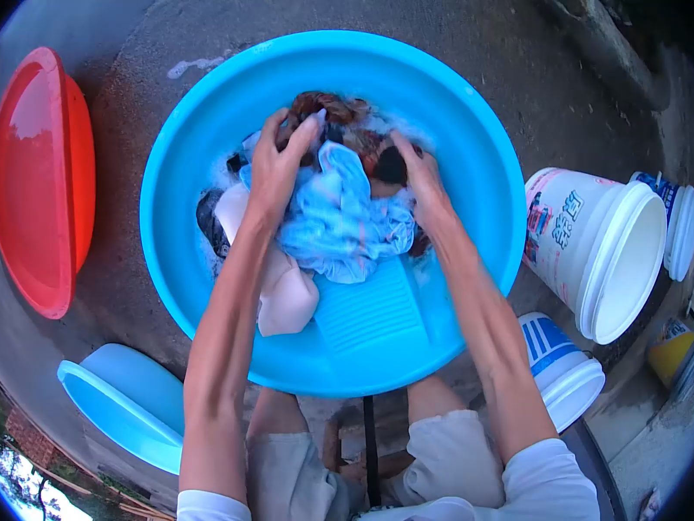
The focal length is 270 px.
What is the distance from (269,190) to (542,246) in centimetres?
42.6

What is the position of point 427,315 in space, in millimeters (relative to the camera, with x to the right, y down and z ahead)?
(128, 87, 407)

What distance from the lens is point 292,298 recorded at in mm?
330

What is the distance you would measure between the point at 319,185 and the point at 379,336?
23.5 centimetres

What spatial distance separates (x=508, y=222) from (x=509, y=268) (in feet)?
0.21

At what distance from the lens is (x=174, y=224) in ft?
0.98

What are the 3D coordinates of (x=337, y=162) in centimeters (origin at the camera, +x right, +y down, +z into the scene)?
(-1.0, -10.6, 27.6)

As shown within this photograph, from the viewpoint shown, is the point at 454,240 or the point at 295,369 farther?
the point at 295,369

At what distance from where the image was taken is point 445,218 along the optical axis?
296mm

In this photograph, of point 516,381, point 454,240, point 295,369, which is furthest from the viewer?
point 295,369

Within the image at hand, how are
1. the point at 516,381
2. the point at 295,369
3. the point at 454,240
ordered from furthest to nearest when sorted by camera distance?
1. the point at 295,369
2. the point at 454,240
3. the point at 516,381

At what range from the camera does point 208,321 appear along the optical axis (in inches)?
9.51

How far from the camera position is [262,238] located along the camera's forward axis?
273 mm

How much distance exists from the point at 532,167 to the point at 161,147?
0.60m

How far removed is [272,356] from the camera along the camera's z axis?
399 mm

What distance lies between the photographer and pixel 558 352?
41.6 cm

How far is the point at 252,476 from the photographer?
7.89 inches

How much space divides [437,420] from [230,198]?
15.79 inches

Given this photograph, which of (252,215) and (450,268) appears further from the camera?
(450,268)

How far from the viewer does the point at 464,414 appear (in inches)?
10.52

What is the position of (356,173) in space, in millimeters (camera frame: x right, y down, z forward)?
(11, -97, 287)

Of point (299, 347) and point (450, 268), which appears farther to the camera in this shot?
point (299, 347)

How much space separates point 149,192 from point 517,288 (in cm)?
69.9
